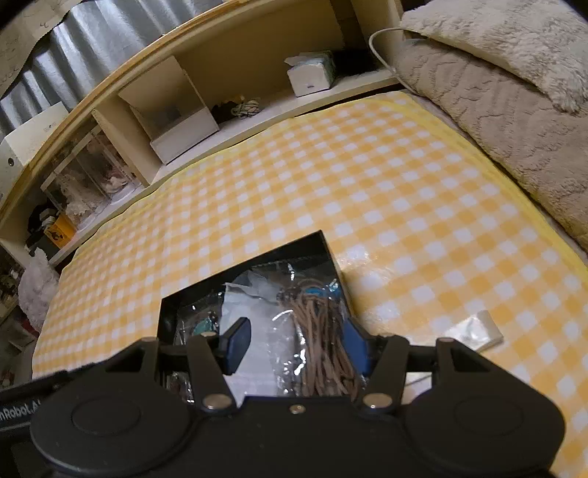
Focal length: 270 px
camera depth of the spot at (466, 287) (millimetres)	231
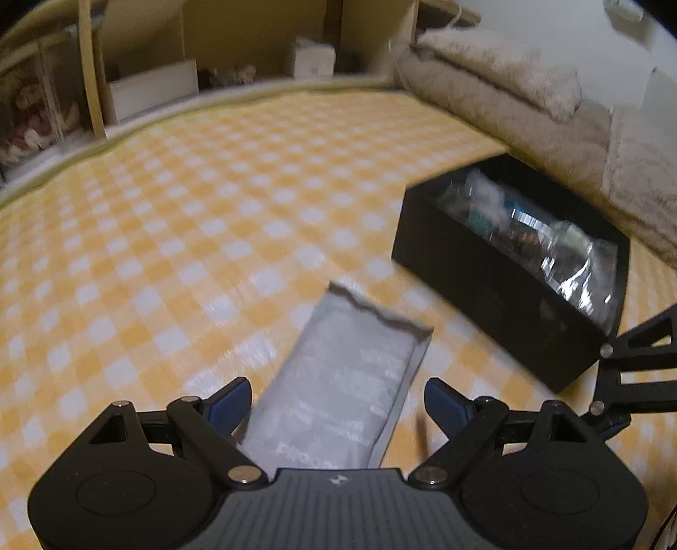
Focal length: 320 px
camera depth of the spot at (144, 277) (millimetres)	200
